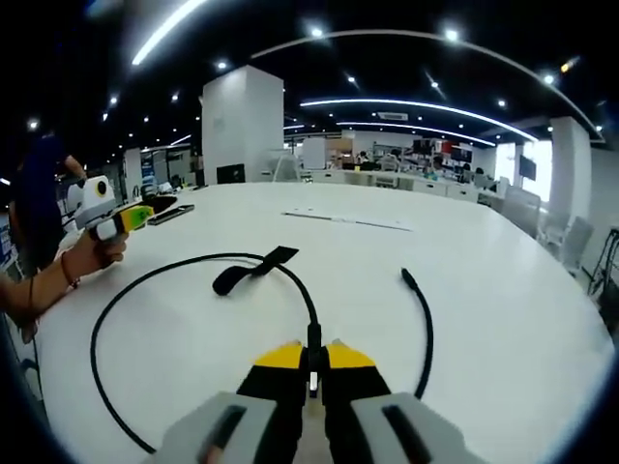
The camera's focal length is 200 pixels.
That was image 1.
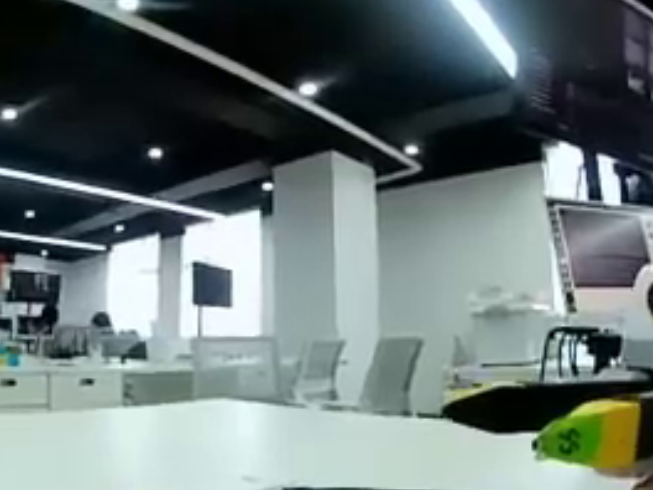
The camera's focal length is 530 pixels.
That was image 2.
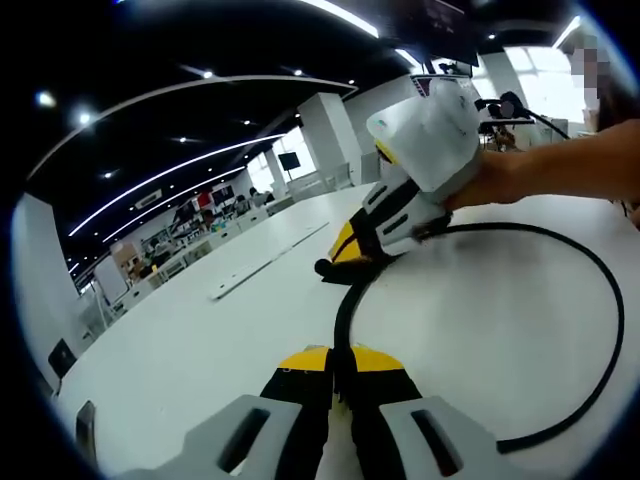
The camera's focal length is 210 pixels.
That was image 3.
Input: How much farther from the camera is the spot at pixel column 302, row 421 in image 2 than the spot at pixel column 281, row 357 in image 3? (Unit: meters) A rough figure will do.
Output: 0.8 m
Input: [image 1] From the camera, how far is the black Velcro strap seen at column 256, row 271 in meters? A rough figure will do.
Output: 0.2 m
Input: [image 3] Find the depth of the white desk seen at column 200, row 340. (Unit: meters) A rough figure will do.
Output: 0.2 m
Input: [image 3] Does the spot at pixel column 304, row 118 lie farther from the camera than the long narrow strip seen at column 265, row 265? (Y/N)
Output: Y
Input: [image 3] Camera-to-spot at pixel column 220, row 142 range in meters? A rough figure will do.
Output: 4.0 m
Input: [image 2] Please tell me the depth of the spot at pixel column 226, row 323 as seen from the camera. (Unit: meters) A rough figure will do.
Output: 5.7 m
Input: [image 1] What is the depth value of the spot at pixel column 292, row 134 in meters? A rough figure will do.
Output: 5.1 m
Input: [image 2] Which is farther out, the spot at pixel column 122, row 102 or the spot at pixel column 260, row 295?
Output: the spot at pixel column 260, row 295
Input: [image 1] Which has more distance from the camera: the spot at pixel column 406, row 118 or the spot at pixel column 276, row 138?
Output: the spot at pixel column 406, row 118
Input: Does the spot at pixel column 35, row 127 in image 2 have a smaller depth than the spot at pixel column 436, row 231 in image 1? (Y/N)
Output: N
